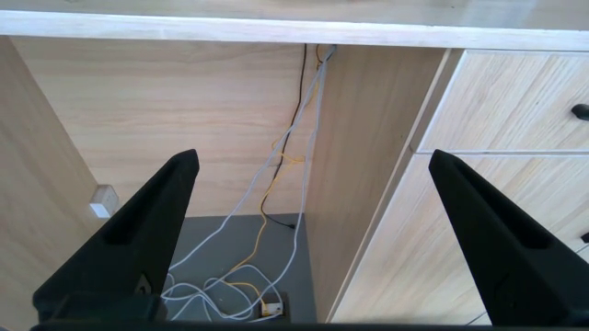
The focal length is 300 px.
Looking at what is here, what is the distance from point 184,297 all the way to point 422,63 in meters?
1.01

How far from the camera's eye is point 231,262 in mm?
1099

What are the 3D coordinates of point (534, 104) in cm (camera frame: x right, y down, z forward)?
(28.1, -8.4, 35.0)

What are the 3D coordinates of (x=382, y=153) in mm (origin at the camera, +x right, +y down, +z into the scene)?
(132, -33, 450)

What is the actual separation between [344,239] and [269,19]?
0.51 meters

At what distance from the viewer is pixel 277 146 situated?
966mm

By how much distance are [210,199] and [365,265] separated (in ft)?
2.44

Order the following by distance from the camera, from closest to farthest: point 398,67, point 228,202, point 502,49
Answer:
point 502,49 < point 398,67 < point 228,202

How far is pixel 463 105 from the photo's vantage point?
1.112ft

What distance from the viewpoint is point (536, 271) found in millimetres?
72

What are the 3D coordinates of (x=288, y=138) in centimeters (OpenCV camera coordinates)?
(-1.5, -11.4, 94.6)

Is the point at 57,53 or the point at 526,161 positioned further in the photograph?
the point at 57,53

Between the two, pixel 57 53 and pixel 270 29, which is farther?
pixel 57 53

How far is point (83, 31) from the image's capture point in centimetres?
24.6

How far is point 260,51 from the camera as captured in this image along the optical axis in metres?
0.75

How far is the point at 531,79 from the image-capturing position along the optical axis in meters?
0.32

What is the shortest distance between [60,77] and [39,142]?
0.576 ft

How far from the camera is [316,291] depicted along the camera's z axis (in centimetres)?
99.7

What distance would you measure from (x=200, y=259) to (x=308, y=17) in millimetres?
1015

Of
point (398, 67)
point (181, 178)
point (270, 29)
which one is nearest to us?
point (181, 178)

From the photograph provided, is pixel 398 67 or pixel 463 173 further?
pixel 398 67

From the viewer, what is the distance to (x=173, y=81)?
795 millimetres

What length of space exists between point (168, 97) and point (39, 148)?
1.146 ft
